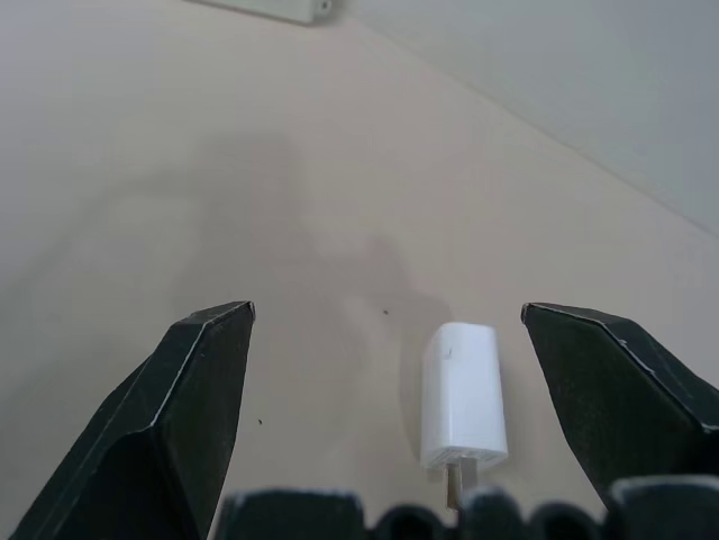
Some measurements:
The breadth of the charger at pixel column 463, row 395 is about 3.1 centimeters.
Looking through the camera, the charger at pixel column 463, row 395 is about 16.3 centimeters away.
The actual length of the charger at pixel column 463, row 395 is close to 6.3 centimeters.
